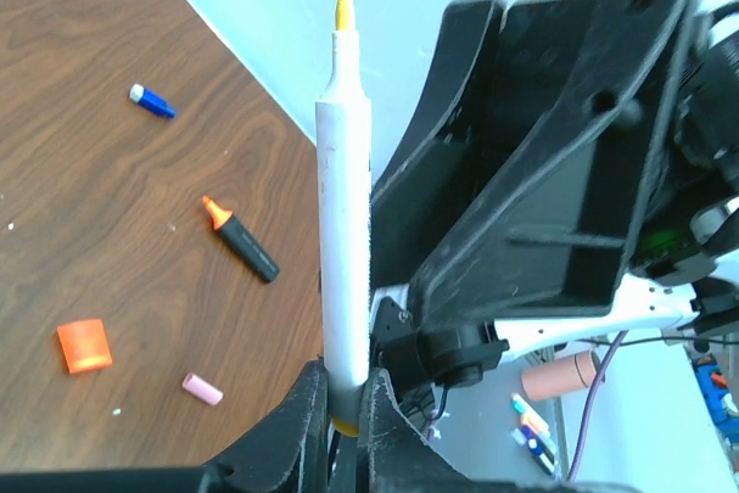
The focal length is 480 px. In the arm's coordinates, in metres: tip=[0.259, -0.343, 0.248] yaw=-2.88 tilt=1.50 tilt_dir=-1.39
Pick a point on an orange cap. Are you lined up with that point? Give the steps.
Orange cap: at (83, 337)
Where the gripper would land if lowered vertically: (347, 374)
Gap right in the picture ≈ -0.024 m
Gap up in the picture ≈ 0.088 m
Picture right, in the arm's axes = (cos(yaw), sin(yaw)) = (cos(-2.88), sin(-2.88)) = (-0.966, -0.259)
Picture up, in the arm's axes = (-sin(yaw), cos(yaw)) = (0.259, -0.966)
Move = gap right × picture right + gap up × picture up = -0.024 × (-0.966, -0.259) + 0.088 × (0.259, -0.966) = (0.046, -0.079) m
Goal = tip + move = (0.259, -0.343) + (0.046, -0.079) = (0.305, -0.422) m
Length of the move = √(0.046² + (-0.079)²) = 0.091 m
Lined up (within 0.02 m)? 0.091 ≥ 0.02, so no
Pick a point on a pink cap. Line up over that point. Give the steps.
Pink cap: at (194, 384)
Where the gripper would land if lowered vertically: (347, 374)
Gap right in the picture ≈ 0.061 m (measured parallel to the ground, though from here the point appears left of the landing spot)
Gap up in the picture ≈ 0.089 m (measured parallel to the ground, though from here the point appears below the landing spot)
Picture right, in the arm's axes = (cos(yaw), sin(yaw)) = (cos(-2.88), sin(-2.88)) = (-0.966, -0.259)
Picture up, in the arm's axes = (-sin(yaw), cos(yaw)) = (0.259, -0.966)
Move = gap right × picture right + gap up × picture up = 0.061 × (-0.966, -0.259) + 0.089 × (0.259, -0.966) = (-0.036, -0.102) m
Goal = tip + move = (0.259, -0.343) + (-0.036, -0.102) = (0.223, -0.445) m
Length of the move = √((-0.036)² + (-0.102)²) = 0.108 m
Lined up already (within 0.02 m)? 0.108 ≥ 0.02, so no
